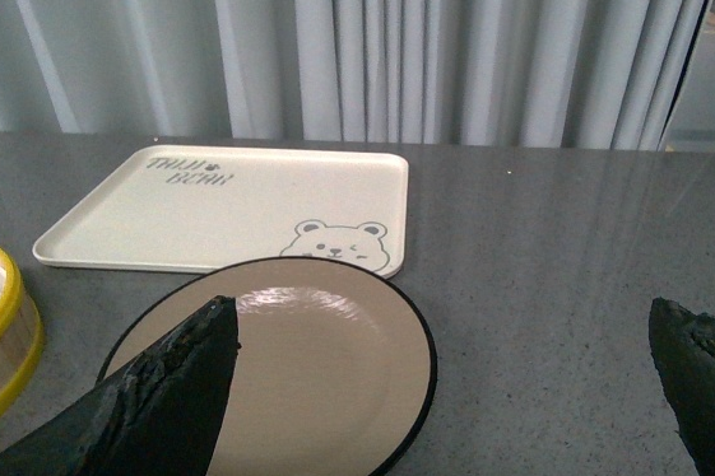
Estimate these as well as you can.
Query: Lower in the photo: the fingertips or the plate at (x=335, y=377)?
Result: The plate at (x=335, y=377) is lower in the photo.
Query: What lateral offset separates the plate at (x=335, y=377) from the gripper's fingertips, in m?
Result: About 0.049 meters left.
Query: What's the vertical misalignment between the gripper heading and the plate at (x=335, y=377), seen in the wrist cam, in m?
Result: Move 0.226 meters down.
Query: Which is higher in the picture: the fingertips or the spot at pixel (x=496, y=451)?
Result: In the picture, the fingertips appear higher than the spot at pixel (x=496, y=451).
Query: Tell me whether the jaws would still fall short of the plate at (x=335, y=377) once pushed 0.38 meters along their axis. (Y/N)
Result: N
